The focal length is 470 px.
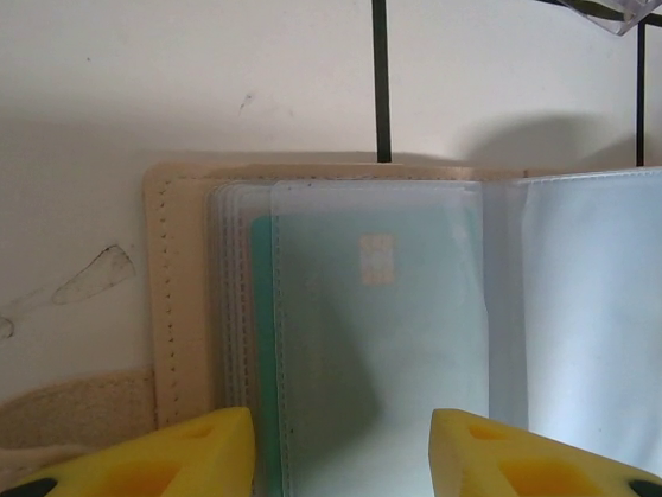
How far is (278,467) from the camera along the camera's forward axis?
0.098 m

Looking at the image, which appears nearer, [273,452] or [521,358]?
[273,452]

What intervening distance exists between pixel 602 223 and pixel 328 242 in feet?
0.252

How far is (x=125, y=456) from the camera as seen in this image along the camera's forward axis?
0.230ft

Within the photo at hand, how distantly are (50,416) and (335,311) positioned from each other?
0.190ft

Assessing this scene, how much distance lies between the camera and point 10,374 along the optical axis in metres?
0.084

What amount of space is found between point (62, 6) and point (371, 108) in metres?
0.065

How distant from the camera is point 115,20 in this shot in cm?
8.9

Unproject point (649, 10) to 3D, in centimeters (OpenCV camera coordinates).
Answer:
(9.8, -7.3, 14.3)

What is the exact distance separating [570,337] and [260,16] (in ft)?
0.370

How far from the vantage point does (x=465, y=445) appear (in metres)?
0.072

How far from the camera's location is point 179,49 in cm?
9.4

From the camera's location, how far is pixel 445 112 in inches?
4.78

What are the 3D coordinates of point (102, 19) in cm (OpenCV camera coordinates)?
(-4.3, -4.3, 8.8)

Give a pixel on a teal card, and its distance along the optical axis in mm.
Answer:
(373, 280), 103 mm

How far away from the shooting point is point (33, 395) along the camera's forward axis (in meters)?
0.086

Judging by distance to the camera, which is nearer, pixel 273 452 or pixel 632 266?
pixel 273 452

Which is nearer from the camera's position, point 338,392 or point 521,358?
point 338,392
